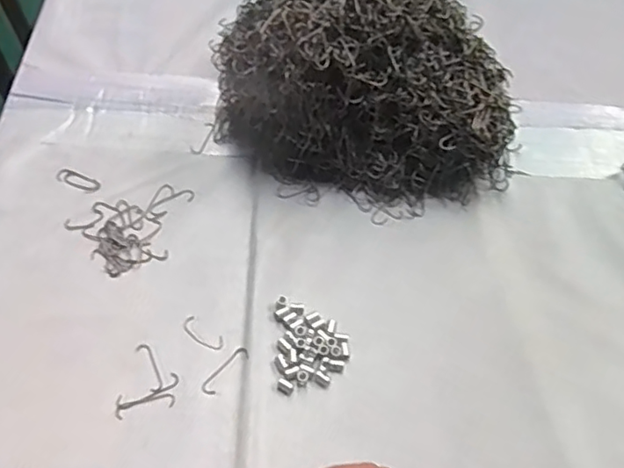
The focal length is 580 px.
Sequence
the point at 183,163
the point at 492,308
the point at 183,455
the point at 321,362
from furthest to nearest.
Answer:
the point at 183,163 → the point at 492,308 → the point at 321,362 → the point at 183,455

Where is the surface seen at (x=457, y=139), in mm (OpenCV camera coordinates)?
(129, -84, 521)

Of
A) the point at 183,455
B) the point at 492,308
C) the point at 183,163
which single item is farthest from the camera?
the point at 183,163

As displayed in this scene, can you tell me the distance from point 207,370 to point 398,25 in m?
0.326

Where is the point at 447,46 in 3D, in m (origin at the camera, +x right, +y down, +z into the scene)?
(0.122, -0.169, 0.530)

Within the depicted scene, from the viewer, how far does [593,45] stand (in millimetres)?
727

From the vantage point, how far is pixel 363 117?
523 mm

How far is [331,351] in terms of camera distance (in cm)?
45.4

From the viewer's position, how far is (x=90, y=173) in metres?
0.545

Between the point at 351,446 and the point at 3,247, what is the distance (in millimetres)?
332

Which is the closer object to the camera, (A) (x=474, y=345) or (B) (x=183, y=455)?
(B) (x=183, y=455)

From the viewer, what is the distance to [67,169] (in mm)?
544

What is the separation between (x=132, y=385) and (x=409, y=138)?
1.038 feet

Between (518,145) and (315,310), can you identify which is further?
(518,145)

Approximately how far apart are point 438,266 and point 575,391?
0.148 metres

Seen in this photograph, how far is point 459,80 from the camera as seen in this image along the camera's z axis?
528mm

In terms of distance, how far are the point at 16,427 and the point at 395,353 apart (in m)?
0.289

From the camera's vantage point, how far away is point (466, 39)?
0.541 metres

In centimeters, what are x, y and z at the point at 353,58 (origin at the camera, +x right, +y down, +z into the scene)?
(3.5, -14.7, 49.1)

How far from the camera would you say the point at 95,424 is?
1.361 ft

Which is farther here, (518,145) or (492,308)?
(518,145)

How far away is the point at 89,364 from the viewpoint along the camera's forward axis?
0.440 meters

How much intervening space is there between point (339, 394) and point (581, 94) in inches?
18.66
